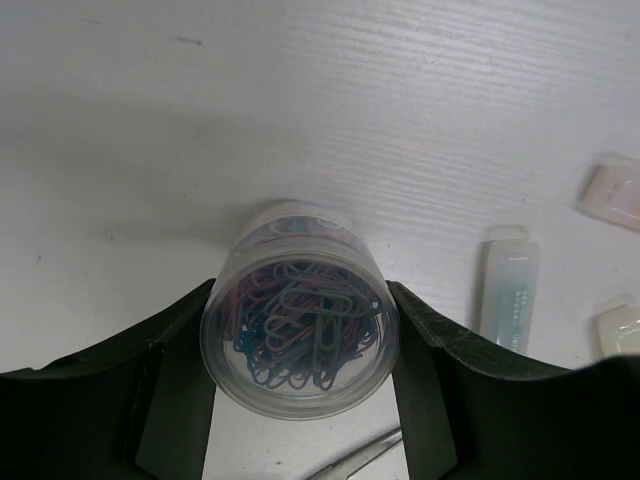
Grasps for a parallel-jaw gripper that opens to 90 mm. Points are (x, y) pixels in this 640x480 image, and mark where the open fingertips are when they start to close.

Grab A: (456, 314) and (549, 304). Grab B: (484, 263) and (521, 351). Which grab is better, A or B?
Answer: A

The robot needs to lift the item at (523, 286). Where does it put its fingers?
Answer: [[434, 303], [575, 286]]

